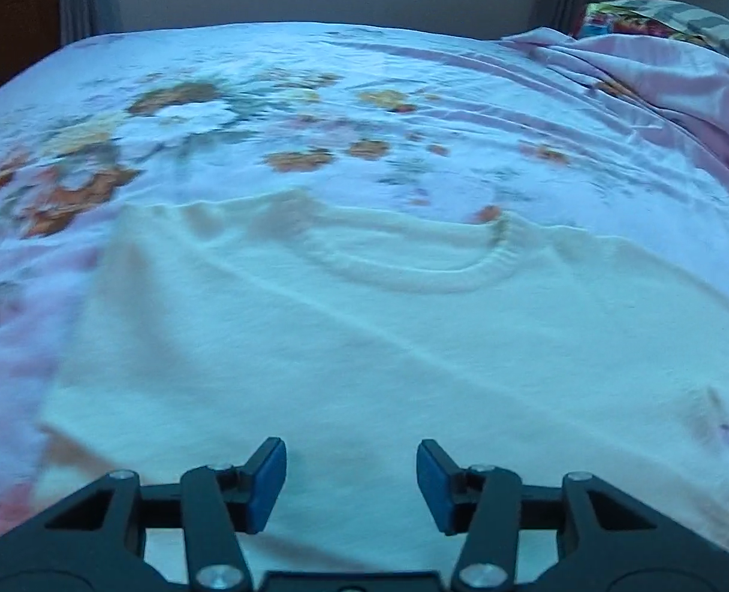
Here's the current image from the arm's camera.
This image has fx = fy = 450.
**Question:** Distance from camera: which is greater, pixel (92,26) or pixel (145,35)?
**Answer:** pixel (92,26)

**Question:** please estimate depth for pixel (64,248)
**Answer:** 27.7 cm

**Question:** In the actual world, pixel (119,480) is how far from pixel (64,248)?
**Answer:** 26.9 cm

